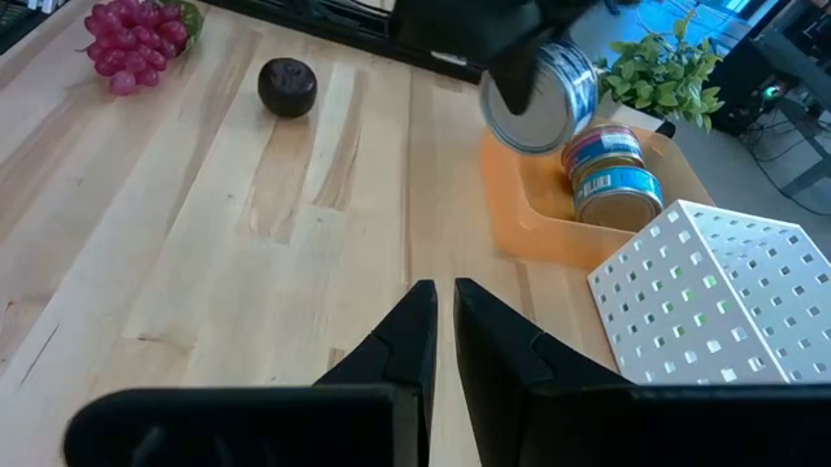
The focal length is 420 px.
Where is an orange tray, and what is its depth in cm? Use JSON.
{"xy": [538, 232], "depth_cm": 37.6}
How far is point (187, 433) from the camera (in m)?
0.034
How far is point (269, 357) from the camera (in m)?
0.282
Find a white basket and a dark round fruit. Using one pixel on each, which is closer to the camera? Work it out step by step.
White basket: at (710, 291), depth ≈ 29.6 cm
Dark round fruit: at (287, 82), depth ≈ 39.8 cm
Comparison: 29.6 < 39.8
Closer to the camera: white basket
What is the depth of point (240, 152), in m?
0.383
